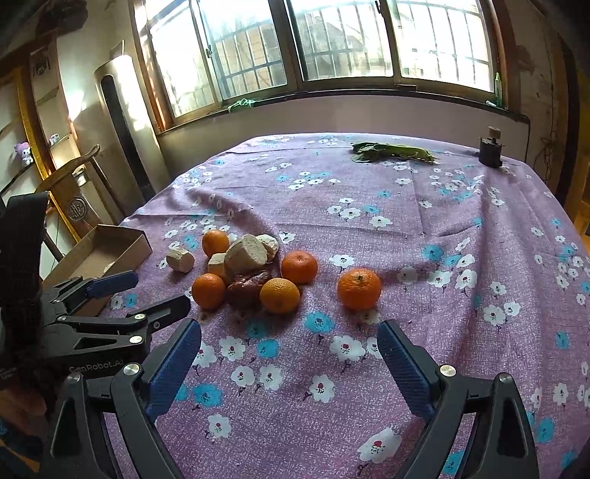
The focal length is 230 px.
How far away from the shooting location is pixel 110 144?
1427 millimetres

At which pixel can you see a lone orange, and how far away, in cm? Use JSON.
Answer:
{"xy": [359, 288], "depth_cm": 17.6}

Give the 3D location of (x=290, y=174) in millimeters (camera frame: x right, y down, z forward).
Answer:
(-9, -130, 450)

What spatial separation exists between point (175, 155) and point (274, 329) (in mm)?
2158

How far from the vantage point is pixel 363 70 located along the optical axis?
109.8 cm

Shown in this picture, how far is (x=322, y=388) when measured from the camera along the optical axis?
14.1 cm

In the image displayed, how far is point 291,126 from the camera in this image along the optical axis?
51.72 inches

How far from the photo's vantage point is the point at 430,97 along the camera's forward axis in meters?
0.861

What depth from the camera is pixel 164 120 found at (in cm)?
170.7

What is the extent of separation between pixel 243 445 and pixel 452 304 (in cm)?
19.2

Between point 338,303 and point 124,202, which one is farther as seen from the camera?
point 124,202

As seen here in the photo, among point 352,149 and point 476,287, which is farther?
point 352,149

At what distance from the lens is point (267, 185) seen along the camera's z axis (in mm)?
428

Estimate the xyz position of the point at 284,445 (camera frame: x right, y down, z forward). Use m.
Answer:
(-0.006, 0.135, 0.109)

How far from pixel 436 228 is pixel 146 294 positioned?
1.223ft

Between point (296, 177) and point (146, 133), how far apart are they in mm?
1856

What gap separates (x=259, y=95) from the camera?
1.412 meters

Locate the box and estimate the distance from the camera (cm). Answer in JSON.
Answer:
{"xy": [101, 252], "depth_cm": 34.6}

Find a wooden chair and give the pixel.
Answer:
(69, 171)

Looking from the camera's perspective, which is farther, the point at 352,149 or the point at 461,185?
the point at 352,149
